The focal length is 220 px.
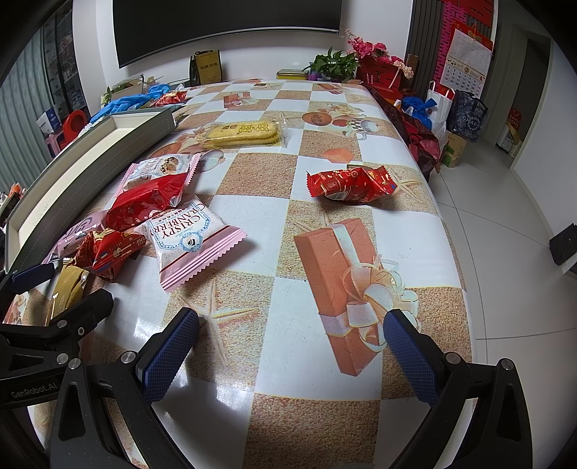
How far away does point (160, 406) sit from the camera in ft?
0.258

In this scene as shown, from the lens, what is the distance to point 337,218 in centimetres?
15.6

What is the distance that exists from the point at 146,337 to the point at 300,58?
1.677 metres

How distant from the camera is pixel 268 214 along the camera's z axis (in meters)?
0.156

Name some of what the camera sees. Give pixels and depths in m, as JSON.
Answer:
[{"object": "checkered table", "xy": [324, 415], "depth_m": 0.083}]

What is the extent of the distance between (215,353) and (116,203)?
0.138 meters

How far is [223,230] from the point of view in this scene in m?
0.126

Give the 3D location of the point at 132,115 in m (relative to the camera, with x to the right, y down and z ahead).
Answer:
(-0.262, -0.217, 0.249)

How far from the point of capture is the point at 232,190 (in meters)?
0.172

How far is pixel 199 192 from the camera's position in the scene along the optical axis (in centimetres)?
17.2

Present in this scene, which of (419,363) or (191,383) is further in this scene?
(191,383)

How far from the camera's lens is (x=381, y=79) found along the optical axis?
1010mm

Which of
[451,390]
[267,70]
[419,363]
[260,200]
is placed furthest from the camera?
[267,70]

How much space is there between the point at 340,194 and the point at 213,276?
0.101 metres

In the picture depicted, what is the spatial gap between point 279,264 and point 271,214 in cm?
4.2

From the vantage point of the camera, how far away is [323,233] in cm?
14.8

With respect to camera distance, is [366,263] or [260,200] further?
[260,200]

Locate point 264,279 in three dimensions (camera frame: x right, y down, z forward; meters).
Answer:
(-0.015, 0.019, 0.127)
